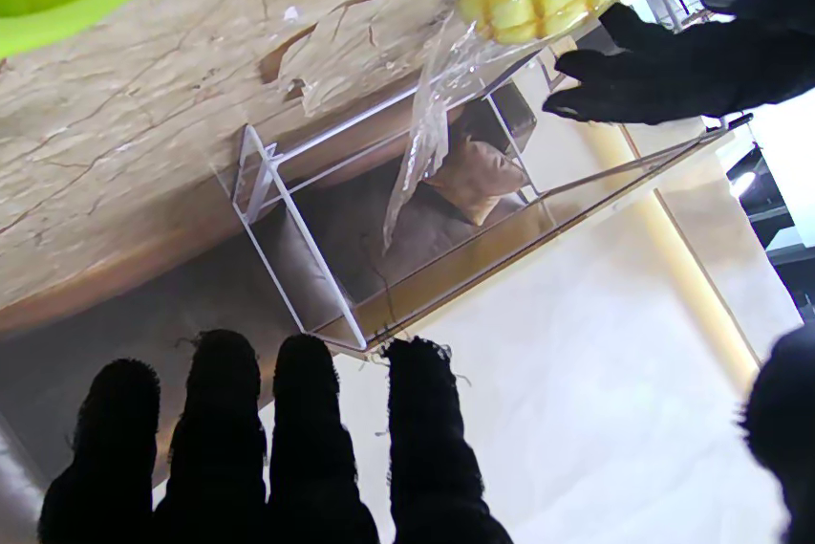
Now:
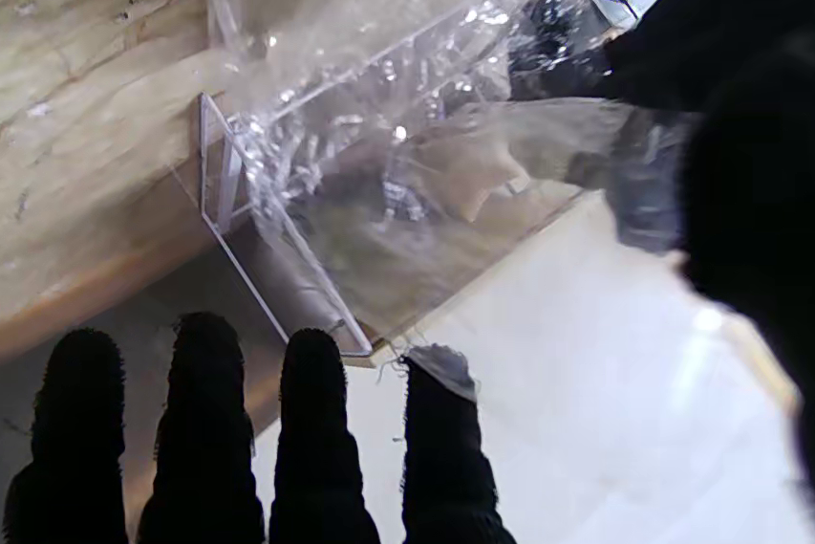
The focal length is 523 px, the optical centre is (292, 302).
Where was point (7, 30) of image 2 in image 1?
[116, 105]
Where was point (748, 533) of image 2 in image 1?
[706, 533]
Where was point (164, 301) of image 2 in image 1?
[195, 279]
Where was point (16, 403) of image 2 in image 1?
[65, 359]
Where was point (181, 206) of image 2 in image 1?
[216, 198]
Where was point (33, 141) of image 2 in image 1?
[115, 165]
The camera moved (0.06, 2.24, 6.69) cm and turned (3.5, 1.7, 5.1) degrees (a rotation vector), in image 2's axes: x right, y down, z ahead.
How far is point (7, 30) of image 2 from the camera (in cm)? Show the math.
In image 1: (116, 105)
Lens distortion: small
Corrected for the turn = (116, 105) rotated by (-3.5, -1.7, -5.1) degrees = (87, 156)
Parallax in y = 156 − 30 = 126 px
Pixels from centre = 156 − 302 = -146 px
Depth = (focal length × move down − pixels from centre × move ahead) ÷ parallax = (523 × 2.24 − (-146) × 6.69) ÷ 126 = (1171.52 − (-976.74)) ÷ 126 = 2148.26 ÷ 126 = 17.0 cm
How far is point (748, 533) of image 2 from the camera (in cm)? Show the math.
In image 1: (706, 533)
Lens distortion: too large to triangulate
Depth ≈ 75.9 cm
